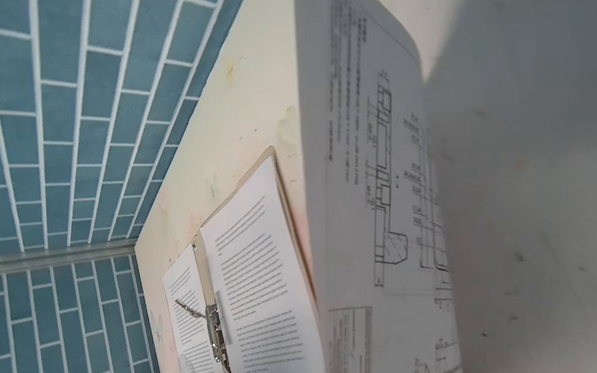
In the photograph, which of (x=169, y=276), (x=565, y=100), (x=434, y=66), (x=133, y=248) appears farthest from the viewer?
(x=133, y=248)

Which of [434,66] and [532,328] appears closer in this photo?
[532,328]

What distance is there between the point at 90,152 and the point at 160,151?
104 mm

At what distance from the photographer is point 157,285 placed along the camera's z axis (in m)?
0.768

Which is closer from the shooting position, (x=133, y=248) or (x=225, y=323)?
(x=225, y=323)

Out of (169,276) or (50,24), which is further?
(169,276)

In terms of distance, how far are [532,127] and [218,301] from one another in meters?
0.427

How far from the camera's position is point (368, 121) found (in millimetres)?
133

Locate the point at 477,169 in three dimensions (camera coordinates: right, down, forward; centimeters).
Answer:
(10.3, -0.9, 18.9)

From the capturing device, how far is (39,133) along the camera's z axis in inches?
20.56

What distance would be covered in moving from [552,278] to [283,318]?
26.1 centimetres

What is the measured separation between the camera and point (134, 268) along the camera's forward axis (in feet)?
3.113

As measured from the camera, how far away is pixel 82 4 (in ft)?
1.262

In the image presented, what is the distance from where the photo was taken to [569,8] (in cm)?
15.5

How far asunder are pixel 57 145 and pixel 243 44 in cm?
34.6

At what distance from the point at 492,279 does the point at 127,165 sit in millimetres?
636

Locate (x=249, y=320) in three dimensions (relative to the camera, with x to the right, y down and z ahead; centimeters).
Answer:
(-5.9, 15.7, 41.6)

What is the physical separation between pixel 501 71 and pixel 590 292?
11.2cm

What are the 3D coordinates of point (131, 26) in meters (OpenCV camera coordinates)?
(-0.183, -0.162, 0.422)

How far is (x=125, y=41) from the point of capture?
0.438 meters

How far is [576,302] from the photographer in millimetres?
148

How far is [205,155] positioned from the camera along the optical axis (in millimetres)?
506

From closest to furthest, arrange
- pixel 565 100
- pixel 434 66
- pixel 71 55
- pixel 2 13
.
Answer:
1. pixel 565 100
2. pixel 434 66
3. pixel 2 13
4. pixel 71 55
